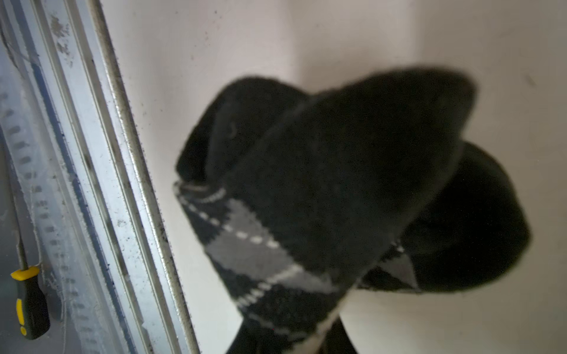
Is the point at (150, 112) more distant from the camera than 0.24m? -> no
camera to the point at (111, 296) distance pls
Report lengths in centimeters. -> Looks like 15.7cm.
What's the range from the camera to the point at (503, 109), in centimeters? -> 7.4cm, roughly.
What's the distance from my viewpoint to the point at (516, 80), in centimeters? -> Estimated at 7.2cm.
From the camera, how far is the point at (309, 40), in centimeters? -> About 8.8cm from the camera.
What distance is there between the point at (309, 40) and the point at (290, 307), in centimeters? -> About 9.5cm, straight-line.
